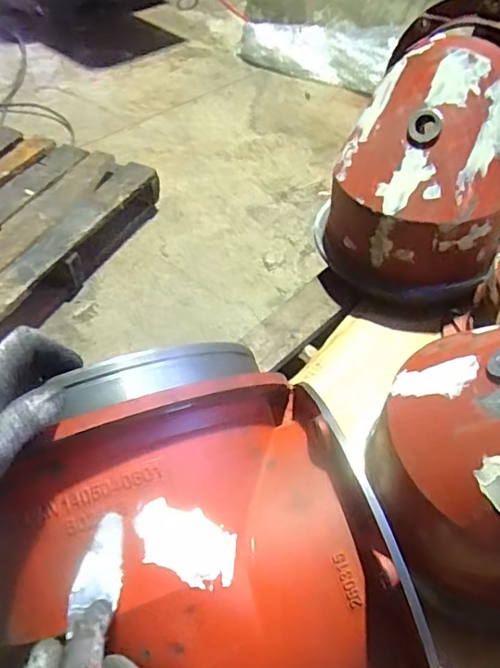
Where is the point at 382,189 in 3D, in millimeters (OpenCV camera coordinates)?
(206, -221, 866)

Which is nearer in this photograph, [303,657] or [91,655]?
[91,655]

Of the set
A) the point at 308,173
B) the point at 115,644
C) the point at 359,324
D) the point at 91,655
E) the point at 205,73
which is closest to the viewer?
the point at 91,655

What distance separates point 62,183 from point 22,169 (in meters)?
0.116

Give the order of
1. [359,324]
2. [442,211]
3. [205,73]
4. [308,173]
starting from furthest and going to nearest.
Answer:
[205,73]
[308,173]
[359,324]
[442,211]

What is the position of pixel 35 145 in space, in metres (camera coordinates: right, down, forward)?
(-0.505, -0.437, 1.343)

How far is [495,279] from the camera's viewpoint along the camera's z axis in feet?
2.708

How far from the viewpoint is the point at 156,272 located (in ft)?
3.871

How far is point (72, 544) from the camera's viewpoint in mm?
374

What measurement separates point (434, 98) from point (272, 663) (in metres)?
0.793

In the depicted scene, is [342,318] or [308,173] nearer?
[342,318]

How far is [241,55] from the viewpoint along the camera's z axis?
191.0cm

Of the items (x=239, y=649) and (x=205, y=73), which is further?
(x=205, y=73)

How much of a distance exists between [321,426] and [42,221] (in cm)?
89.4

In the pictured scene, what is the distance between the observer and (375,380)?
2.871 ft

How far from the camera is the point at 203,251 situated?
1.253 metres

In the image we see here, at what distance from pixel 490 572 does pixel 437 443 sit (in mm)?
146

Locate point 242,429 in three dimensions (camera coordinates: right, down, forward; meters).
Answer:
(-0.007, 0.081, 0.447)

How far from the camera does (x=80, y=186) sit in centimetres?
125.8

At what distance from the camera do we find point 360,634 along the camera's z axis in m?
0.378

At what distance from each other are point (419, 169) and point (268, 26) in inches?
50.48

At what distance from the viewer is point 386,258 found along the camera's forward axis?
900mm

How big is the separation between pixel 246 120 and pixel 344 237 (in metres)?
0.836
